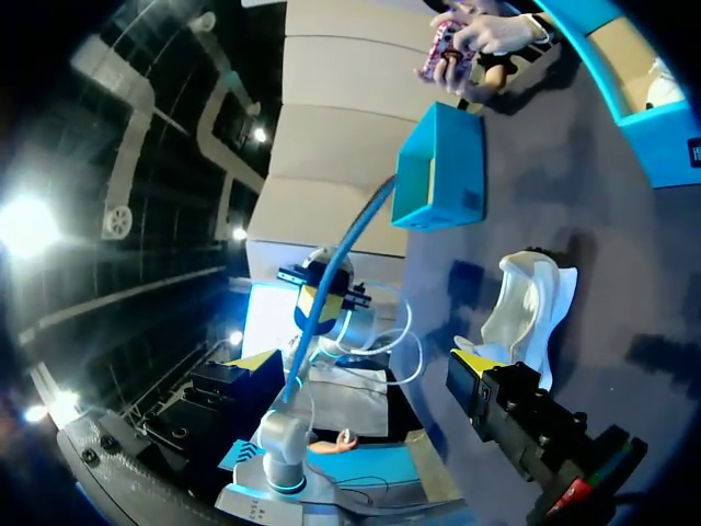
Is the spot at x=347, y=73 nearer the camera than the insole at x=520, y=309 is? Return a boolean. false
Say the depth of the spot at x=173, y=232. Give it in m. 3.230 m
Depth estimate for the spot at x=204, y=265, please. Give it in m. 4.408 m
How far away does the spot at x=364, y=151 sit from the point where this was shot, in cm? 206.9 cm
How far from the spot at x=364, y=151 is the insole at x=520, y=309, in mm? 2168 mm
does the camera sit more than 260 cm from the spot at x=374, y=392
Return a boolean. false
